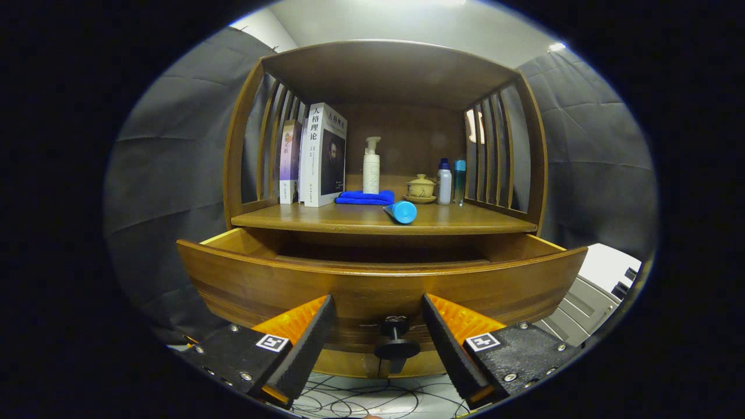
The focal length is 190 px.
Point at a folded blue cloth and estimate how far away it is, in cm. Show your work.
Location: (363, 198)
Opposite edges: (336, 197), (394, 197)
Apparent size = 394 - 336 = 58 px
Actual size ≈ 13.7 cm
Distance from the camera = focal length · actual size / apparent size = 190 · 13.7 / 58 = 44.9 cm
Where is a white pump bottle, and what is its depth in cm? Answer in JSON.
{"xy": [371, 166], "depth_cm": 47.2}
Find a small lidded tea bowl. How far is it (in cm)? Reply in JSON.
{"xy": [421, 188], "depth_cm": 46.9}
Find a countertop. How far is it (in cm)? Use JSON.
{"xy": [350, 220], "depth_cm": 27.5}
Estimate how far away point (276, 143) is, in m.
0.373
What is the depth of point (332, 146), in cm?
41.7
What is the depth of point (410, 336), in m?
0.147
